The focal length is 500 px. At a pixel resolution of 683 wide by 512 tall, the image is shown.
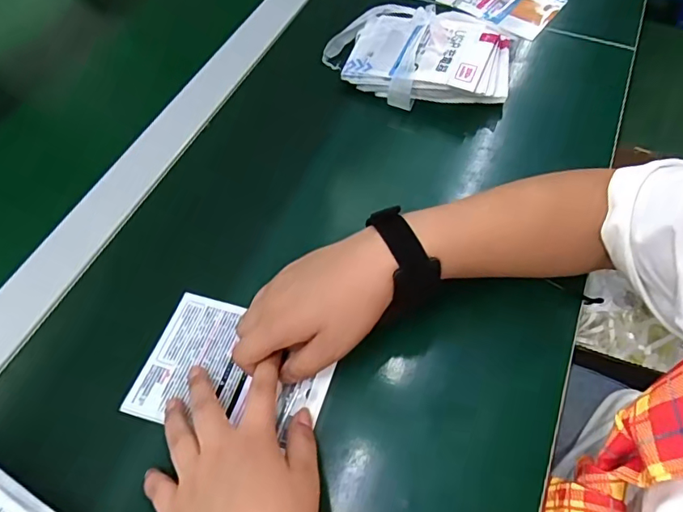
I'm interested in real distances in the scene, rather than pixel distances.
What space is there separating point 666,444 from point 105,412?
59.6 cm

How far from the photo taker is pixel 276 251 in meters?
0.649

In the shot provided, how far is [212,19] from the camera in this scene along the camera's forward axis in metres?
1.159

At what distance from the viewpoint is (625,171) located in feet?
1.176

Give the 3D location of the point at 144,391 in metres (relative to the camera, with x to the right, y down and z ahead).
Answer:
(-0.144, 0.099, 0.397)

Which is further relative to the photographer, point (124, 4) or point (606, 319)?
point (124, 4)

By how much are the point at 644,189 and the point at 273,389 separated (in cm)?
29.6

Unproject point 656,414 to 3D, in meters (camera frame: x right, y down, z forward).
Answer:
(0.172, 0.087, 0.262)

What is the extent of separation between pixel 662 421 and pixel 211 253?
52.7 cm

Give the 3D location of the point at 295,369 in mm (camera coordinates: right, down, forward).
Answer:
(-31, 80, 366)

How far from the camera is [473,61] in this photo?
1.610ft

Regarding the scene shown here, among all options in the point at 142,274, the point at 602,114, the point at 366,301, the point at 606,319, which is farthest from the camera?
the point at 606,319

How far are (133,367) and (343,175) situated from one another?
349 millimetres

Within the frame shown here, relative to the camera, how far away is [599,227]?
13.95 inches

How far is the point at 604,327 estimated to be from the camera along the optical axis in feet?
3.321

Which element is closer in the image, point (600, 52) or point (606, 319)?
point (600, 52)

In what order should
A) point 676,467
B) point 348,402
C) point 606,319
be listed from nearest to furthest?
point 676,467 < point 348,402 < point 606,319

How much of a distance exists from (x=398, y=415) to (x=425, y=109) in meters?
0.317

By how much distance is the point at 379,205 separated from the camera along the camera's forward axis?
58.6 centimetres

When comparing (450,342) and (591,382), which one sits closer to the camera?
(450,342)

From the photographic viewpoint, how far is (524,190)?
37.2 cm

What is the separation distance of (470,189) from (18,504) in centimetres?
40.4

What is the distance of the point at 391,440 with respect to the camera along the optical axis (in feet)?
1.192
